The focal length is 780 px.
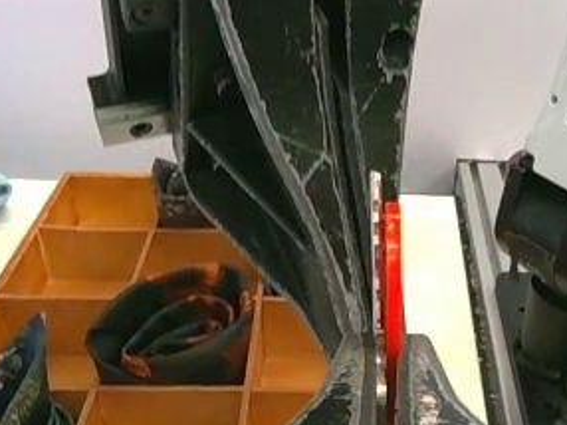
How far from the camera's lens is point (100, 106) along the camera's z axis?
0.207 meters

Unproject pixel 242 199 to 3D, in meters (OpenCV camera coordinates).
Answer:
(-0.010, -0.003, 0.206)

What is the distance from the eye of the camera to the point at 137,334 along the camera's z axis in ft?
1.489

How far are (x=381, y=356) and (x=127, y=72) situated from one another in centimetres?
10.8

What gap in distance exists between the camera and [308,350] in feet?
1.674

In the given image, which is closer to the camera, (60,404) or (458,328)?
(60,404)

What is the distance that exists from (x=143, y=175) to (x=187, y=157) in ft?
1.502

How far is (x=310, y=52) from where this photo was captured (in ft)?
0.518

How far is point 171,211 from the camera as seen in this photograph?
0.583 meters

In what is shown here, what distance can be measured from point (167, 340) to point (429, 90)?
0.395 m

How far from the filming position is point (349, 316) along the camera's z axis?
0.170m

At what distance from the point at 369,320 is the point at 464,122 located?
0.613m

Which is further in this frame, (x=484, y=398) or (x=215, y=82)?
(x=484, y=398)

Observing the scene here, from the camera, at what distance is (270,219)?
200 mm

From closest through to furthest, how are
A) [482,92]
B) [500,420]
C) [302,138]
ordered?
1. [302,138]
2. [500,420]
3. [482,92]

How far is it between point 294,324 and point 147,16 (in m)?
0.354

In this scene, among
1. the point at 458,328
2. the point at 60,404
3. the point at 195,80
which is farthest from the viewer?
the point at 458,328

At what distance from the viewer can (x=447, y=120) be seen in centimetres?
75.3

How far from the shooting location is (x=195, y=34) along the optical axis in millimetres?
172

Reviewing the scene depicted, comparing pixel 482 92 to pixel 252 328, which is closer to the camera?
pixel 252 328

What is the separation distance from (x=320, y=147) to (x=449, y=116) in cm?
61.1

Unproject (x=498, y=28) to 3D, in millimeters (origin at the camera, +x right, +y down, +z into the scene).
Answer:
(198, -169, 700)

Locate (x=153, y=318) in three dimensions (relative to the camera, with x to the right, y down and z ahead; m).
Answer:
(-0.075, 0.062, 0.467)
